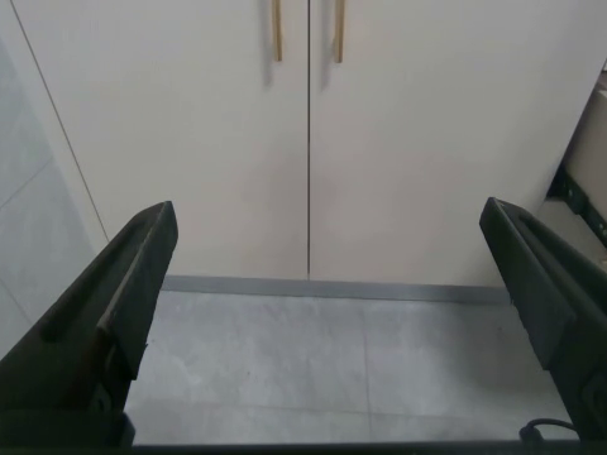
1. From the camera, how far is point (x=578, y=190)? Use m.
About 0.658 meters
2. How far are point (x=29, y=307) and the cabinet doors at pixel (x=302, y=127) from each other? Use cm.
About 52.6 centimeters
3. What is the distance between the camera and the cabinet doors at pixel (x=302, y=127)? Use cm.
About 66.0 centimeters
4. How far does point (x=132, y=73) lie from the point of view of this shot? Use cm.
About 60.9 centimeters
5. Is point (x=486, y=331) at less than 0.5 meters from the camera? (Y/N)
N
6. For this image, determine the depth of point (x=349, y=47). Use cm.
About 58.0 centimeters
